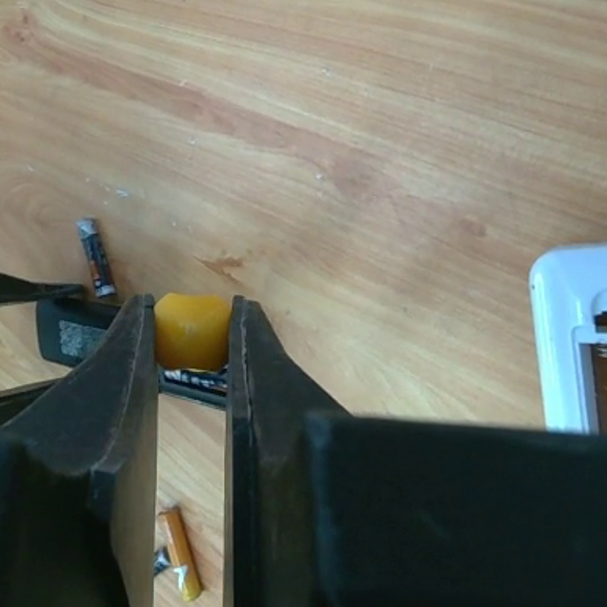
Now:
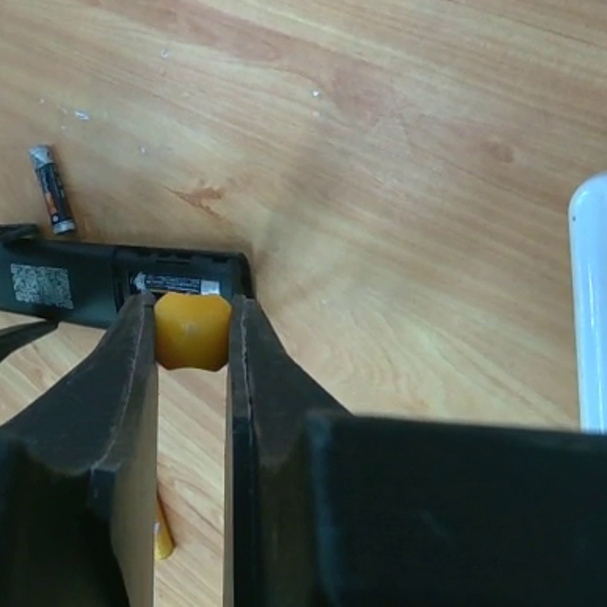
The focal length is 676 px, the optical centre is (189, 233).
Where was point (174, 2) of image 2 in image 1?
[199, 97]
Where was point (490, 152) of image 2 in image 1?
[466, 228]
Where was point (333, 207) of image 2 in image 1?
[336, 276]
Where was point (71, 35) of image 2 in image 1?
[113, 123]
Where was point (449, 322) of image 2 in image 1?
[438, 378]
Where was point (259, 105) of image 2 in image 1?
[271, 186]
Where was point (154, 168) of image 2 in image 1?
[183, 239]
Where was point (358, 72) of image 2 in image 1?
[353, 159]
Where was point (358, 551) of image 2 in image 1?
on the gripper
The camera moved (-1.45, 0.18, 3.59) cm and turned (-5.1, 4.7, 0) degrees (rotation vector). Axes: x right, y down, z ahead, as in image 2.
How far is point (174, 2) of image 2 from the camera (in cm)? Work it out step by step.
In image 1: (199, 97)
Lens distortion: small
Corrected for the turn = (199, 97) rotated by (5.1, -4.7, 0) degrees = (143, 33)
Shift in x = 143 - 174 = -31 px
Pixels from centre = 143 - 189 = -46 px
Depth = (focal length × move right - pixels from centre × move ahead) / shift = (676 × (-1.45) - (-46) × 3.59) / (-31) = (-980.2 - (-165.14)) / (-31) = -815.06 / (-31) = 26.3 cm
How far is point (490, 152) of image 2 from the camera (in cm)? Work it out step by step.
In image 1: (466, 228)
Lens distortion: small
Corrected for the turn = (466, 228) rotated by (5.1, -4.7, 0) degrees = (404, 169)
Shift in x = 404 - 490 = -86 px
Pixels from centre = 404 - 189 = 215 px
Depth = (focal length × move right - pixels from centre × move ahead) / shift = (676 × (-1.45) - 215 × 3.59) / (-86) = (-980.2 - 771.85) / (-86) = -1752.05 / (-86) = 20.4 cm
